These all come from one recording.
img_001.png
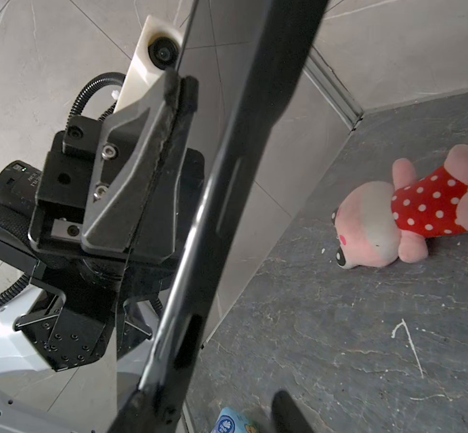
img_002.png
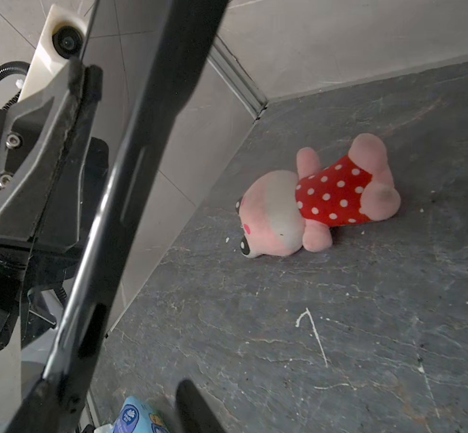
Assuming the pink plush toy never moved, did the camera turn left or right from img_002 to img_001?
left
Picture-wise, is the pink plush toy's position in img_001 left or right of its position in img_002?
right
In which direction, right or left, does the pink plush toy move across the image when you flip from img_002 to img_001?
right
